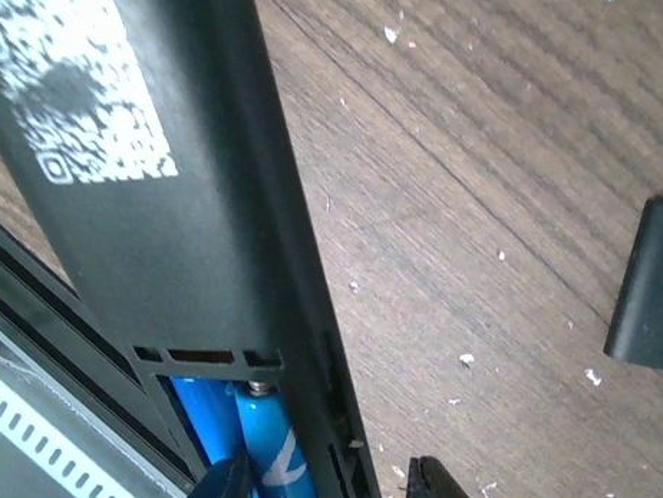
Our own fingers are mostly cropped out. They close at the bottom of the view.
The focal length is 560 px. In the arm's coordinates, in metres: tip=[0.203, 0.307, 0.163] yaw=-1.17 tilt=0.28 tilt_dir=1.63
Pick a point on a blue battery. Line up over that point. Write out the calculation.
Blue battery: at (284, 485)
Spot straight below the gripper: (355, 486)
Error right in the image: about -0.010 m
Error up in the image: about 0.002 m
Image right, in the arm's axes = (cos(yaw), sin(yaw)) = (cos(-1.17), sin(-1.17)) = (0.390, -0.921)
Image up, in the arm's axes = (-sin(yaw), cos(yaw)) = (0.921, 0.390)
Move = error right * image right + error up * image up = -0.010 * (0.390, -0.921) + 0.002 * (0.921, 0.390) = (-0.002, 0.010) m
New position = tip + move = (0.203, 0.307) + (-0.002, 0.010) = (0.201, 0.317) m
Length of the move = sqrt((-0.002)^2 + 0.010^2) = 0.010 m
Lined up before the move (within 0.02 m)? 0.010 < 0.02, so yes
